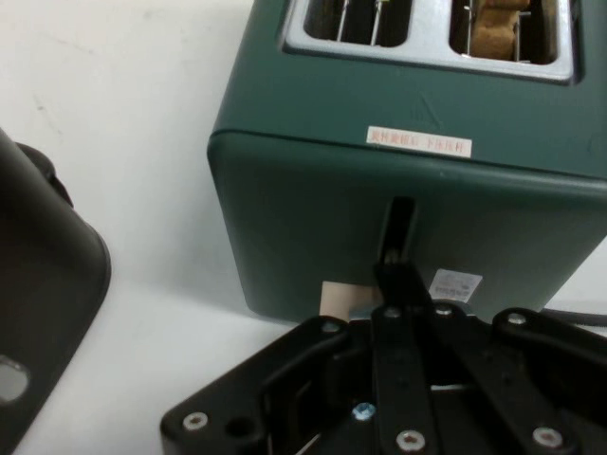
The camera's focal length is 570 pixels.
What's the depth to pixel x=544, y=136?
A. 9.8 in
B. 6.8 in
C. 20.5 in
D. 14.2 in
B
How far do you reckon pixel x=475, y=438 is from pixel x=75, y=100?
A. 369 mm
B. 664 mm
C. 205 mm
A
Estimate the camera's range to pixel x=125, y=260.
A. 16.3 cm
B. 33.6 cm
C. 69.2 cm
B
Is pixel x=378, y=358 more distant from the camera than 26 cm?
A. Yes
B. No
B
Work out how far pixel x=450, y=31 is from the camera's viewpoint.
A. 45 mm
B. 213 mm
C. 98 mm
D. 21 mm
B
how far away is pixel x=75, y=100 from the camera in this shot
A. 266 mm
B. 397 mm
B
